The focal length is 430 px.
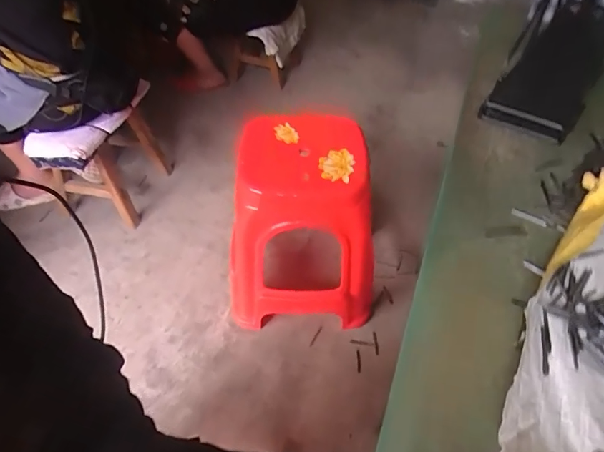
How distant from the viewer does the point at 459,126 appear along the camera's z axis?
0.927 meters

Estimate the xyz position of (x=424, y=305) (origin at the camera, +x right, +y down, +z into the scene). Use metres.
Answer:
(0.163, 0.105, 0.573)

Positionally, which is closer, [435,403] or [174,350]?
[435,403]

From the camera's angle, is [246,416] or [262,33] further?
[262,33]

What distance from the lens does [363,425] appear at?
1111 mm

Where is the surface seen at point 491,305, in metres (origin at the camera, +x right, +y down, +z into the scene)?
(0.249, 0.105, 0.566)

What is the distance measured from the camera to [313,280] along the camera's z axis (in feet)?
4.619

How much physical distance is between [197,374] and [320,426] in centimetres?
36.1

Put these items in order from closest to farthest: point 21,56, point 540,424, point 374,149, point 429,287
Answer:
point 540,424 < point 429,287 < point 21,56 < point 374,149

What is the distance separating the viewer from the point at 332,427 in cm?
112.1

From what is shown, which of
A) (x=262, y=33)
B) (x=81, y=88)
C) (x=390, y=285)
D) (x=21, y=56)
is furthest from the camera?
(x=262, y=33)

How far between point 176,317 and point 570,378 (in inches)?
40.28

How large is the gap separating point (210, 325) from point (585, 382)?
94.7 cm

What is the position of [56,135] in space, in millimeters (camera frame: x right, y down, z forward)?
(-667, -246, 1170)

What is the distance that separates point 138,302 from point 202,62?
1.254 meters

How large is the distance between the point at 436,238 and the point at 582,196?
0.885 ft

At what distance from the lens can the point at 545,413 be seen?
1.540 feet

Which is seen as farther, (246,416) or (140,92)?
(140,92)

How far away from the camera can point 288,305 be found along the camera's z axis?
1.133 metres

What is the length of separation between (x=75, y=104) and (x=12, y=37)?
0.219 meters

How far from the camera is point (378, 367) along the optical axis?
1.161 m

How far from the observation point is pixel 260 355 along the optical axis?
3.847ft

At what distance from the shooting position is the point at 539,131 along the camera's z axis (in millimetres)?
792
